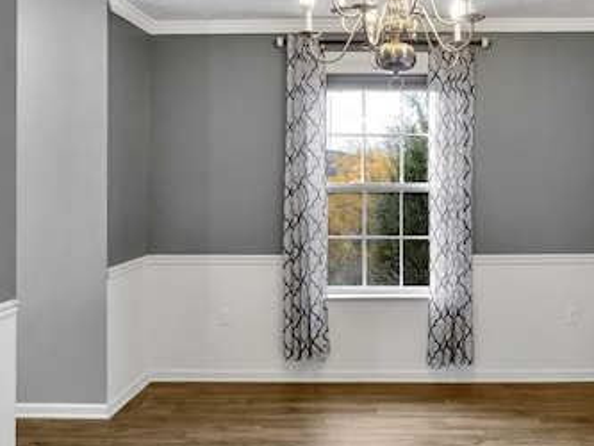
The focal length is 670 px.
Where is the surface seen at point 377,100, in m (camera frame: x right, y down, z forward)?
(0.56, -0.86, 4.66)

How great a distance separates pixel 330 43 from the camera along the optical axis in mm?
4530

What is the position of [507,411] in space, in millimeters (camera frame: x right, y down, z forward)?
(1270, 1133, 4015)

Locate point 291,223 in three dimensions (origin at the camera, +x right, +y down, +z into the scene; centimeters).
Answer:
(-3, 0, 458)

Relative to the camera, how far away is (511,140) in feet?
14.7

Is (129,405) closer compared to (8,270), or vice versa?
(8,270)

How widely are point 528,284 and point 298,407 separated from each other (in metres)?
1.74

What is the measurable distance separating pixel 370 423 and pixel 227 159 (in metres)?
2.01

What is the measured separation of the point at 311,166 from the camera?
14.9 ft

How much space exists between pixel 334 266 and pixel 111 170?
5.35 feet

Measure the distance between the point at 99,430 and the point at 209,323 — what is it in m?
1.07

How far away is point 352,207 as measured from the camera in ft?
15.6

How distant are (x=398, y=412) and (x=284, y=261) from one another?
1.25m

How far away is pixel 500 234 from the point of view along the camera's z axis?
14.9ft

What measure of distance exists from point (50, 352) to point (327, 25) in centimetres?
264

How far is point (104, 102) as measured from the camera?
13.4 ft

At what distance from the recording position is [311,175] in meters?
4.55

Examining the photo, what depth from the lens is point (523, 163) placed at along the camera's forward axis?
4.48 meters

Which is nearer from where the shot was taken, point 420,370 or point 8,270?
point 8,270

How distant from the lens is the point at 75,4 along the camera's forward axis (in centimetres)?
405
